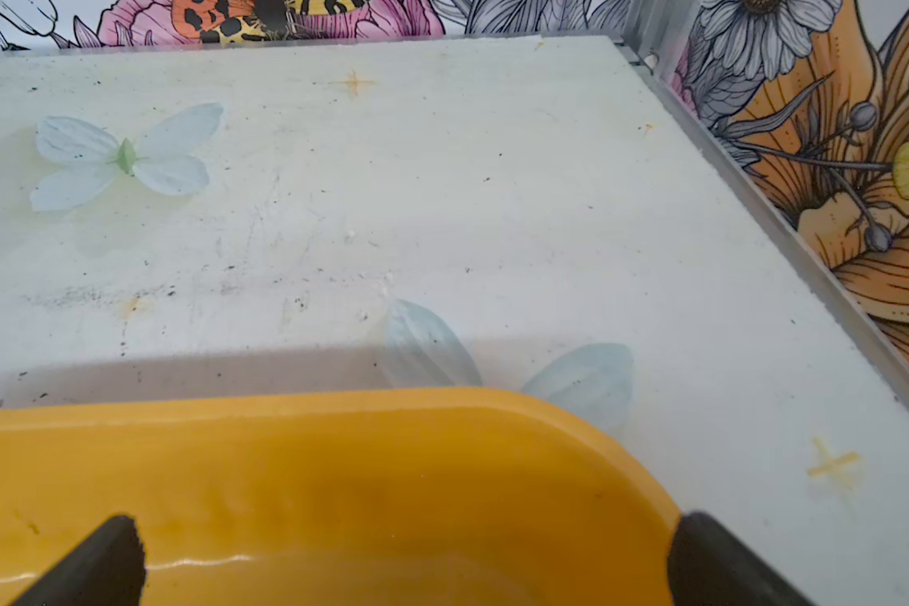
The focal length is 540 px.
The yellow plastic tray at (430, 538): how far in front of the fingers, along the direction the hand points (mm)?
Approximately 48 mm.

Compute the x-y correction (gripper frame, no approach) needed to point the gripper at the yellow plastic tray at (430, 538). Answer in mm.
Go 8 mm right and 65 mm down.

